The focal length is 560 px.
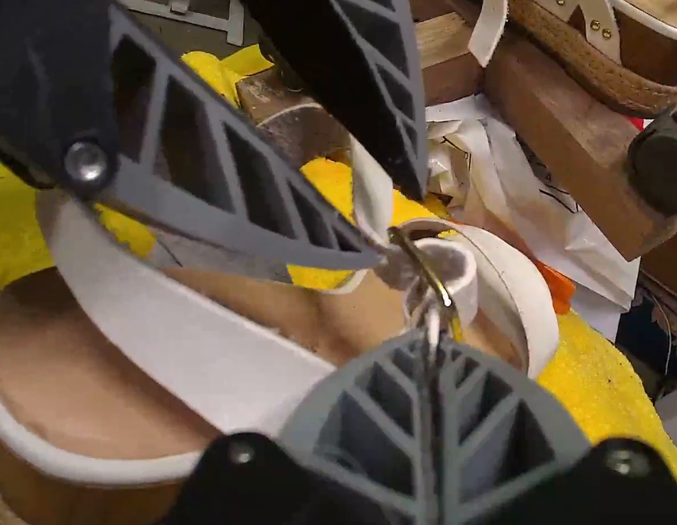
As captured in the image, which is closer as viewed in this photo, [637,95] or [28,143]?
[28,143]

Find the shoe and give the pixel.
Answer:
(150, 348)

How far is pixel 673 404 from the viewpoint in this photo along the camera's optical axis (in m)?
1.034

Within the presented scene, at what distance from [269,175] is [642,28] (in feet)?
0.737

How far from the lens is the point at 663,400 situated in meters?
1.069

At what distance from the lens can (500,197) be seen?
1.085 ft

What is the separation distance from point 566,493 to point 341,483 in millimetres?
28

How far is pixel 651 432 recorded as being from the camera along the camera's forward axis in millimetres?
291

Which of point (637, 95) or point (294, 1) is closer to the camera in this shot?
point (294, 1)

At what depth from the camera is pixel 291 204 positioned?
0.111 m

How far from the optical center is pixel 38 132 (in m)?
0.088

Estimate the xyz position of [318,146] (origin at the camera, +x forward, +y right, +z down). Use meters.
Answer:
(0.319, -0.013, -0.067)

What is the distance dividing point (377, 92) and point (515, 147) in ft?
0.703

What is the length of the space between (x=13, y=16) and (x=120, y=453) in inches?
3.05

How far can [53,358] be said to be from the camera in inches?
4.49

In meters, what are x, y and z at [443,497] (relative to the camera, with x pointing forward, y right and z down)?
(0.072, 0.013, 0.031)

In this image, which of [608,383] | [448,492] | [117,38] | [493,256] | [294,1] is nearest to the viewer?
[448,492]

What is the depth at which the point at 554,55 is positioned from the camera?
0.292 meters
